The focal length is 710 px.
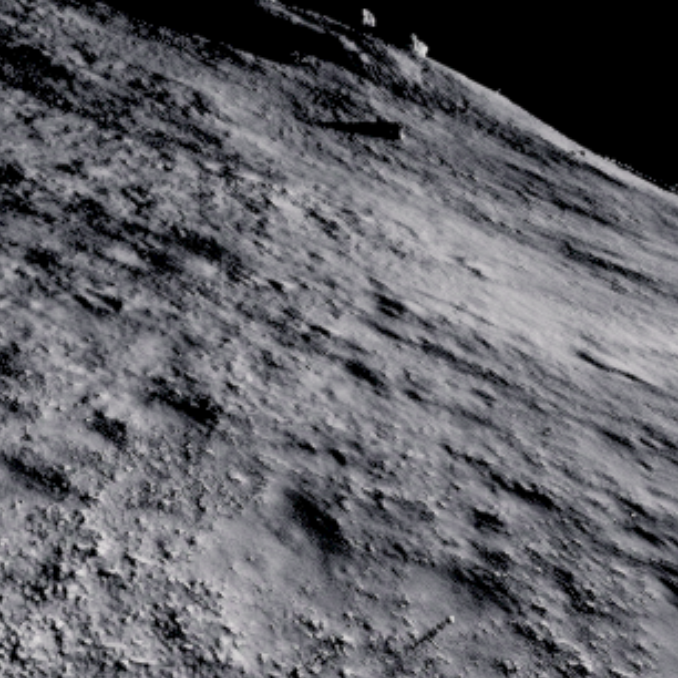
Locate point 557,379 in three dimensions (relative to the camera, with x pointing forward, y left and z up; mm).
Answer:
(13060, -4208, -788)

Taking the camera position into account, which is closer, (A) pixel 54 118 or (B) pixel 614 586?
(B) pixel 614 586

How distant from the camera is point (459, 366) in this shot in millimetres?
12488

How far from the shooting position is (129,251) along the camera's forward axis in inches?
585

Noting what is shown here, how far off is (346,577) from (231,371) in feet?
14.5

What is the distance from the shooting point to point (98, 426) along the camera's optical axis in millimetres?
7782

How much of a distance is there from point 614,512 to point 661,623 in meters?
2.02

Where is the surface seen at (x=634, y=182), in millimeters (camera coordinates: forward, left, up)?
(69371, -30279, 15976)

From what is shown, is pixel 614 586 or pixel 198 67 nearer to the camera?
pixel 614 586

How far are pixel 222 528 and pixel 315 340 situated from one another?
5866 mm

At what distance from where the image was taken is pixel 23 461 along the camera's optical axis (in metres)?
6.98

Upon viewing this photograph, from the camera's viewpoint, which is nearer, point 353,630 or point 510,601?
point 353,630

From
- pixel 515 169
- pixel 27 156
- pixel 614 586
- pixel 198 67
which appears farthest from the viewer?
pixel 515 169

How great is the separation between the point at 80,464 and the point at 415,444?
380cm

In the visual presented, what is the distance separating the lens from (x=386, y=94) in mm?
62520

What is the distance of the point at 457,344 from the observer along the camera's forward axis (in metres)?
13.8

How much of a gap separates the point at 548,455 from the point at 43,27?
43.2 m

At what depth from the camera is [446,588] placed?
6298 mm

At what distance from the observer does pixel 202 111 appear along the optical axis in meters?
37.9

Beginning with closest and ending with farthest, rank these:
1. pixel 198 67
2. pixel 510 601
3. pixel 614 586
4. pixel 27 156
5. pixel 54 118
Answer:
pixel 510 601, pixel 614 586, pixel 27 156, pixel 54 118, pixel 198 67

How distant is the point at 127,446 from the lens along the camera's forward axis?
761cm

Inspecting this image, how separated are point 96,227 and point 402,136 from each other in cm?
3431

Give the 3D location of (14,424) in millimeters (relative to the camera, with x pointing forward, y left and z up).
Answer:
(7593, 3060, -868)
